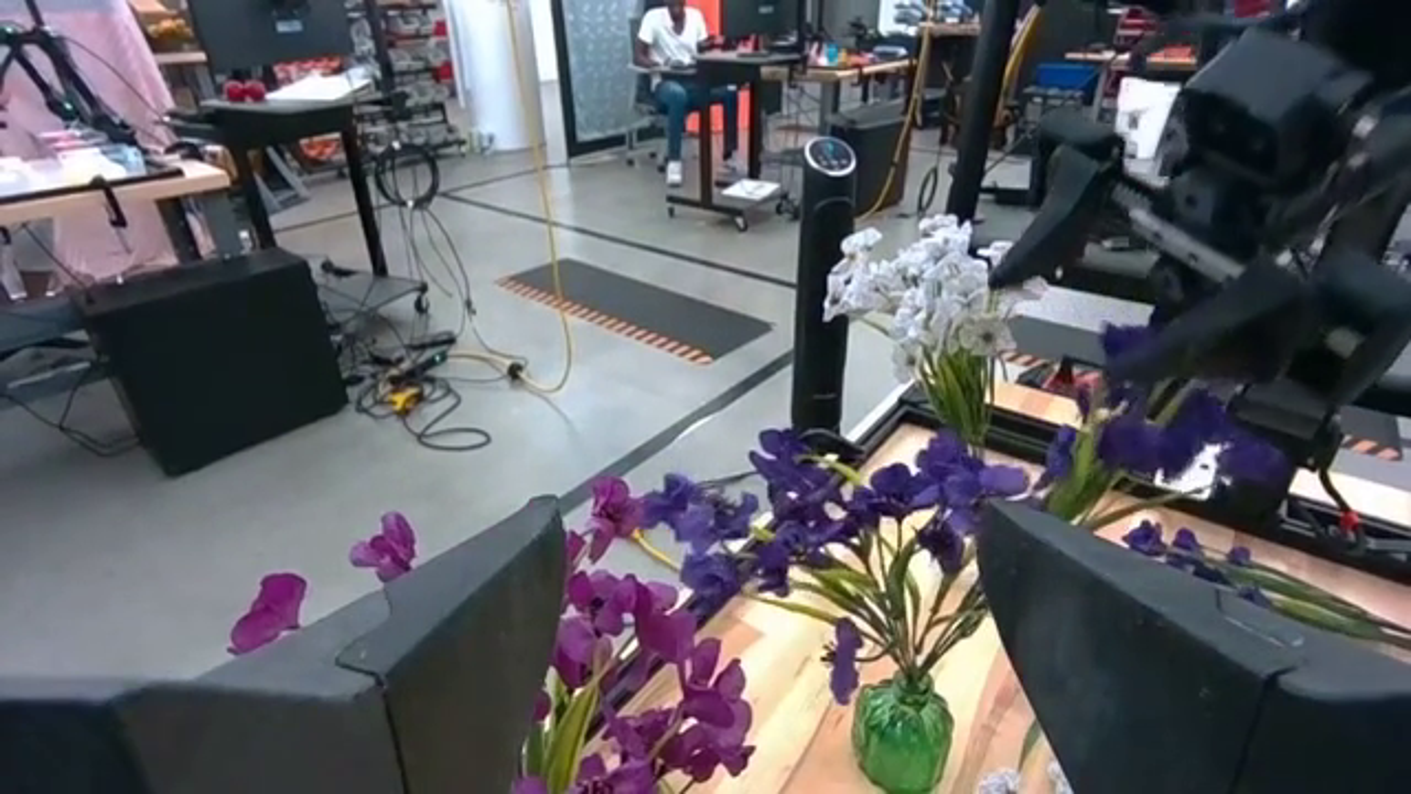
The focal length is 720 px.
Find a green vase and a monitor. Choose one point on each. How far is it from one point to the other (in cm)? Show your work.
Green vase: at (905, 726), depth ≈ 47.5 cm
Monitor: at (256, 34), depth ≈ 251.3 cm
Offset across the image ≈ 232.4 cm
Depth offset = 251.3 - 47.5 = 203.8 cm
Total distance = √(offset across the image² + depth offset²) = √(232.4² + 203.8²) = 309.1 cm
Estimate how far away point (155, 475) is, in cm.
230.4
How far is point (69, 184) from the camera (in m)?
2.003
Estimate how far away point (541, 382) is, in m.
2.823
